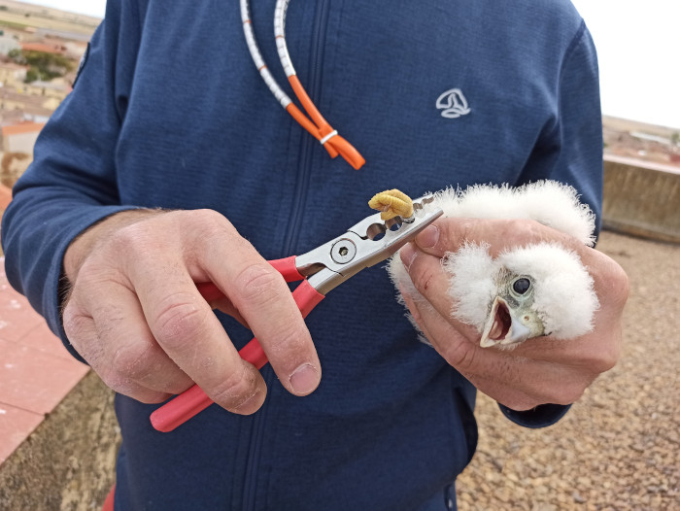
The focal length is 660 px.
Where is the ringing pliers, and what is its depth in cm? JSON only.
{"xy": [311, 288], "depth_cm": 29.2}
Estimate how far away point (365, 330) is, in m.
0.394
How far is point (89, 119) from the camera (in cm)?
40.6
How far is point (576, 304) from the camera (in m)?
0.269
